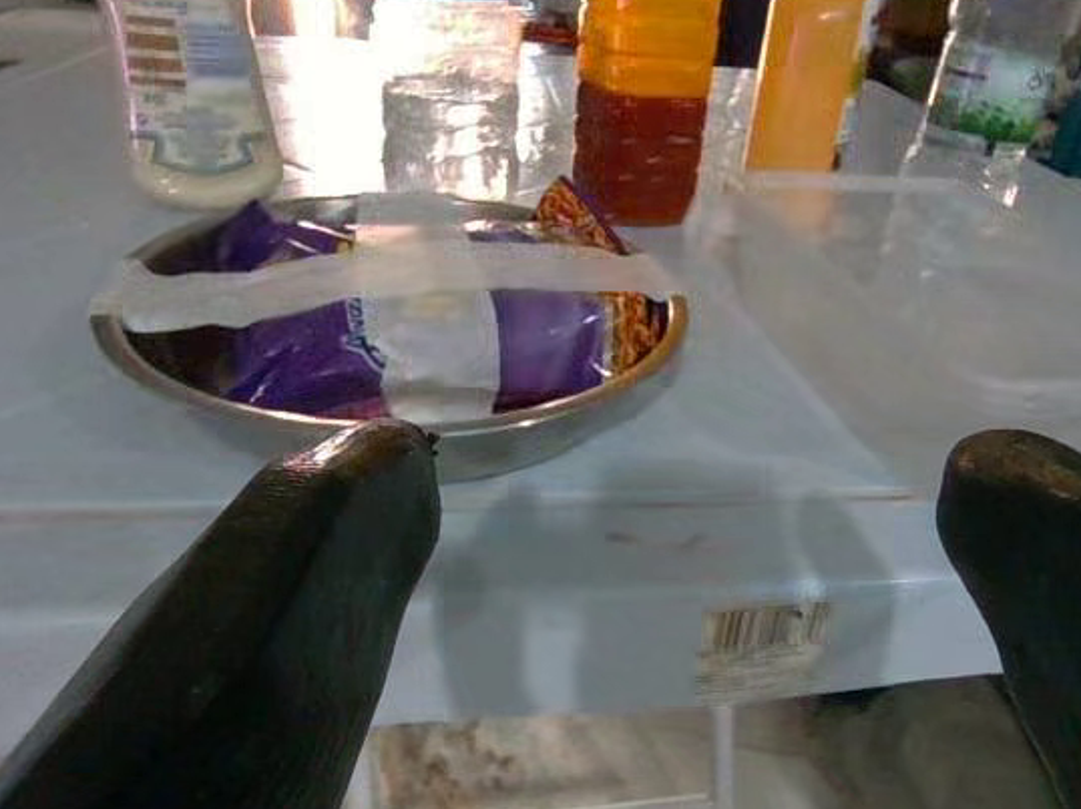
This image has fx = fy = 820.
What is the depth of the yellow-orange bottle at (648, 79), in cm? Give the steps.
Actual size: about 6.1 cm
Edge pixels: (580, 76), (710, 83)
Size in pixels = sqrt((710 - 580)^2 + (83 - 76)^2) = 130 px
Depth = focal length * actual size / size in pixels = 820 * 6.1 / 130 = 38.5 cm
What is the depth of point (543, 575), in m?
0.182
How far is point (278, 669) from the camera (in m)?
0.062
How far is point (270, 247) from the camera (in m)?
0.240
